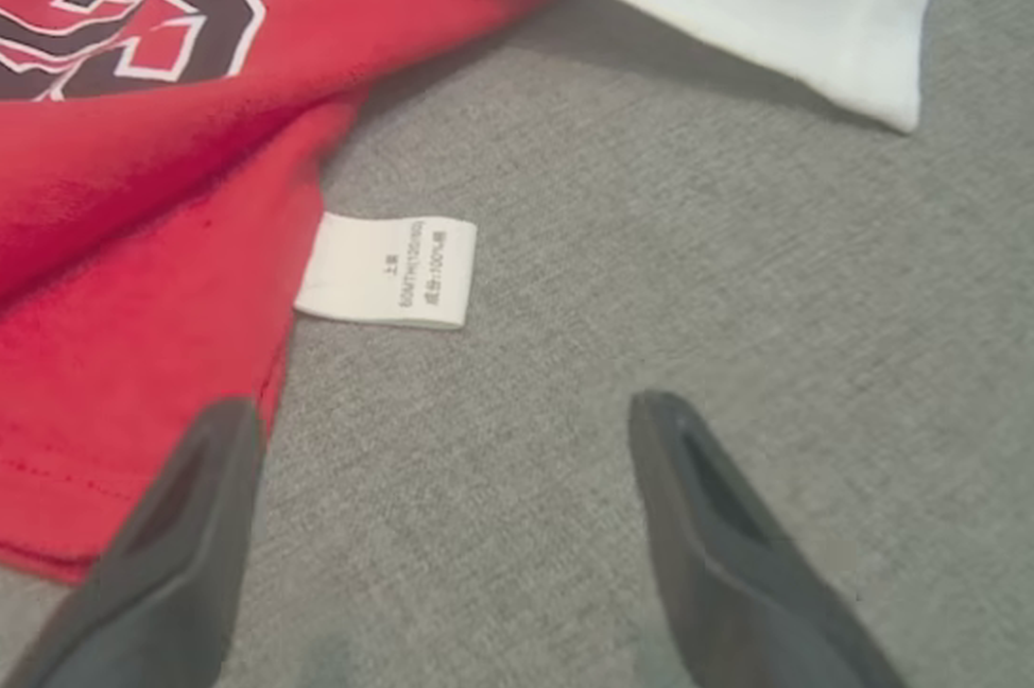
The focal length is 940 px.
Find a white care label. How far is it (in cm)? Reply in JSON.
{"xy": [392, 263], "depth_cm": 17.5}
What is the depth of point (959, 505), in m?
0.145
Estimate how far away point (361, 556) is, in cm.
14.1
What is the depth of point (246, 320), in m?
0.163
